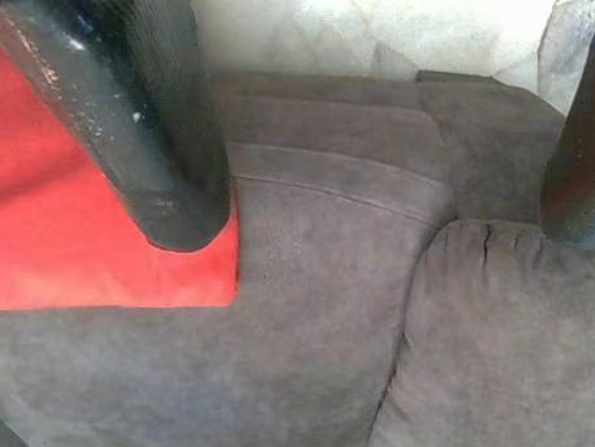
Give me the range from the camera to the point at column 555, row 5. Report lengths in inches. around 27.8 in
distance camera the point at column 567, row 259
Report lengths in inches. around 14.1 in
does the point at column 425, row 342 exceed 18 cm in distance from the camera yes
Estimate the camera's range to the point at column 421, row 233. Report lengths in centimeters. around 46.0 cm
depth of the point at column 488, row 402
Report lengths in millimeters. around 412 mm
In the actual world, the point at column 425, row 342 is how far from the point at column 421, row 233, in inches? around 3.8 in
